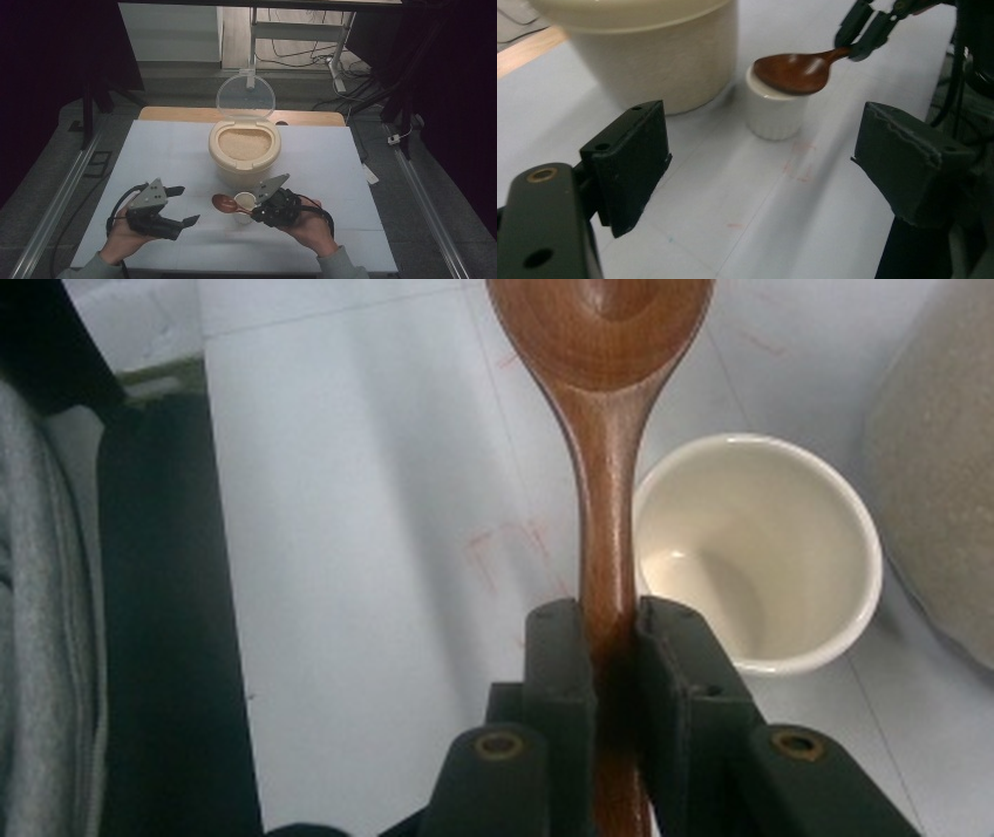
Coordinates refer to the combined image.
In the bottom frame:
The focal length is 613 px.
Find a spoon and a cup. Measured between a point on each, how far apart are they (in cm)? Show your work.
Spoon: pixel (605, 365), depth ≈ 9.2 cm
Cup: pixel (758, 549), depth ≈ 19.0 cm
Gap across the image ≈ 5.9 cm
Depth gap = 19.0 − 9.2 = 9.8 cm
Straight-line distance = √(gap across the image² + depth gap²) = √(5.9² + 9.8²) = 11.4 cm
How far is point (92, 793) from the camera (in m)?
0.250
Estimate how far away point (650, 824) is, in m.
0.088
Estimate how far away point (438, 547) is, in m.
0.219
